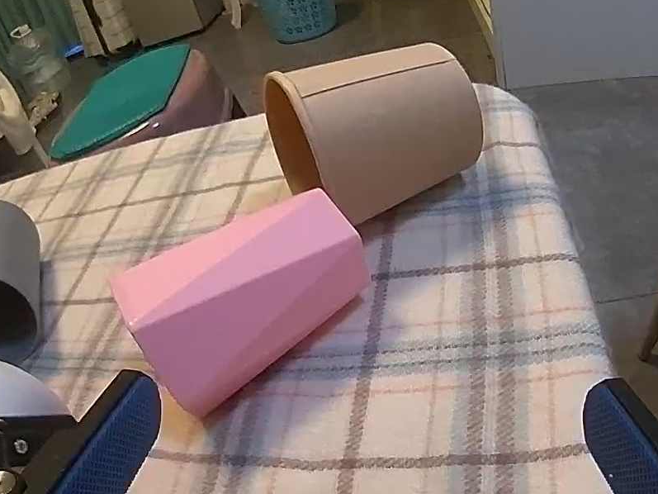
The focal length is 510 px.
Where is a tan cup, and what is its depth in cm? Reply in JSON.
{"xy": [372, 130], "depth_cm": 21.7}
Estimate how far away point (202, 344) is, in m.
0.171
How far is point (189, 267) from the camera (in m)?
0.181
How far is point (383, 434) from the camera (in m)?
0.178
